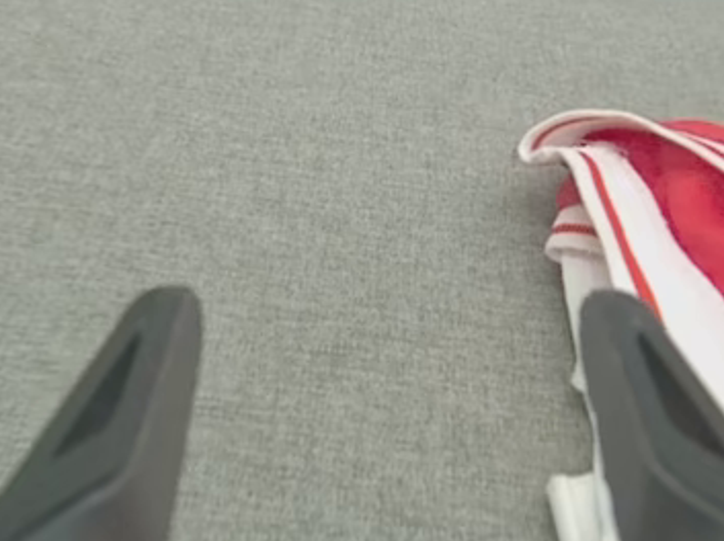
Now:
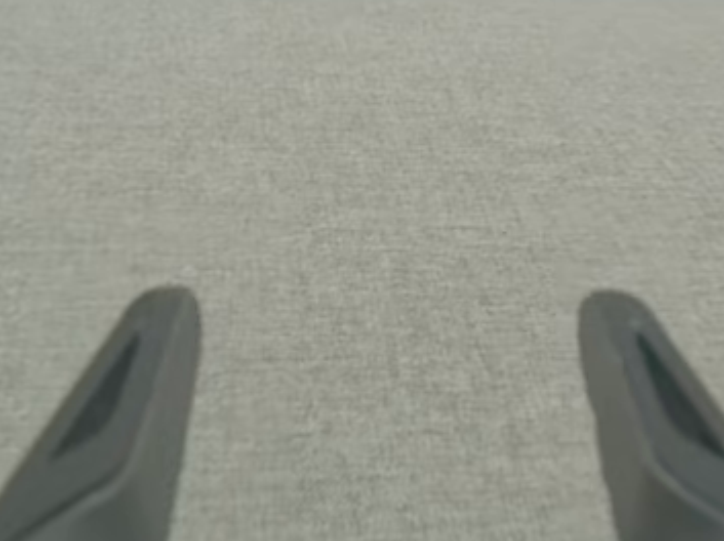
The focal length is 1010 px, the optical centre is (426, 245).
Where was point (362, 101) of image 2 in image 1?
[604, 69]
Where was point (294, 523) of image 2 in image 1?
[550, 368]
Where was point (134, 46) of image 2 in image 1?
[411, 1]
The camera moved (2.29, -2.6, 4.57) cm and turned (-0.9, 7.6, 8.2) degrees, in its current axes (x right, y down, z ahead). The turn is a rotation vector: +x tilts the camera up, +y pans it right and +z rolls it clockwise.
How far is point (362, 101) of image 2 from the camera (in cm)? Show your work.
Same point in image 1: (604, 69)
Lens distortion: small
With the camera's turn undone = (604, 69) rotated by (0.9, -7.6, -8.2) degrees = (441, 41)
Disparity in x = 441 - 362 = 79 px
Pixels from centre = 441 - 426 = 15 px
Depth = (focal length * move right - pixels from centre * move ahead) / disparity = (1010 * 2.29 - 15 * 4.57) / 79 = (2312.9 - 68.55) / 79 = 2244.35 / 79 = 28.4 cm
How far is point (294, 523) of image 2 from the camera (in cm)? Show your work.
Same point in image 1: (550, 368)
Lens distortion: small
With the camera's turn undone = (550, 368) rotated by (0.9, -7.6, -8.2) degrees = (431, 342)
Disparity in y = 342 - 523 = -181 px
Pixels from centre = 342 - 245 = 97 px
Depth = (focal length * move down - pixels from centre * move ahead) / disparity = (1010 * (-2.6) - 97 * 4.57) / (-181) = (-2626 - 443.29) / (-181) = -3069.29 / (-181) = 17.0 cm
